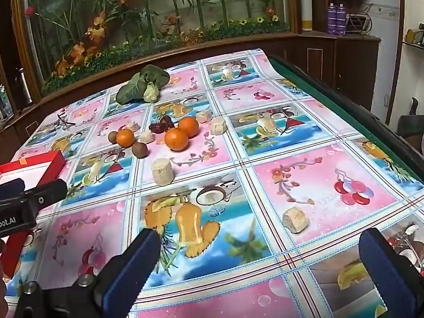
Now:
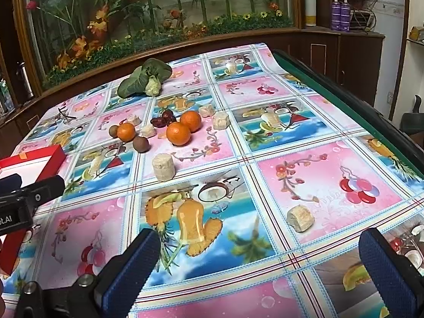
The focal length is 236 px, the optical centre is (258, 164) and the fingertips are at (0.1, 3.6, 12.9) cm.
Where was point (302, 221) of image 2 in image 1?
[297, 222]
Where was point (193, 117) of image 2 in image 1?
[190, 123]
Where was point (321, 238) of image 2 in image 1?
[316, 238]
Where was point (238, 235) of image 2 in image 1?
[235, 237]
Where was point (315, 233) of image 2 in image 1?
[310, 234]
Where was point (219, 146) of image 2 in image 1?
[216, 151]
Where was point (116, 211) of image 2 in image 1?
[116, 215]
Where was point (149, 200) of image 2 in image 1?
[148, 204]
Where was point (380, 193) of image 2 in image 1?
[374, 194]
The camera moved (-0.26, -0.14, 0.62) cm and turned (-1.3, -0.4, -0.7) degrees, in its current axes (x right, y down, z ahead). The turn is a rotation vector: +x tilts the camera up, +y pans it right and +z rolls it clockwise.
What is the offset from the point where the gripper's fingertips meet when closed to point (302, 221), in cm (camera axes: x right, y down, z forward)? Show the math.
In image 1: (297, 222)
Lens distortion: small
With the camera's turn undone = (297, 222) rotated by (1.3, 0.4, 0.7) degrees = (298, 217)
Shift in x = 298 - 302 = -4 px, too small to triangulate
Depth by eye ≈ 18.3 cm
Right of the camera ≈ 3.5 cm
Down from the camera ≈ 4.6 cm
Offset = (right, down, depth) - fingertips = (3.5, 4.6, 18.3) - (0.1, 3.6, 12.9) = (3.4, 1.0, 5.4) cm
Would closing now pinch that exact spot? no
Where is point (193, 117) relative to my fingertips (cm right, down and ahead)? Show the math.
In image 1: (190, 123)
Lens distortion: small
With the camera's turn undone = (190, 123) rotated by (1.3, 0.4, 0.7) degrees = (192, 117)
Shift in x = 192 - 193 = -1 px, too small to triangulate
Depth by eye ≈ 32.3 cm
Right of the camera ≈ -9.4 cm
Down from the camera ≈ -6.7 cm
Offset = (right, down, depth) - fingertips = (-9.4, -6.7, 32.3) - (0.1, 3.6, 12.9) = (-9.5, -10.3, 19.4) cm
Would closing now pinch that exact spot? no
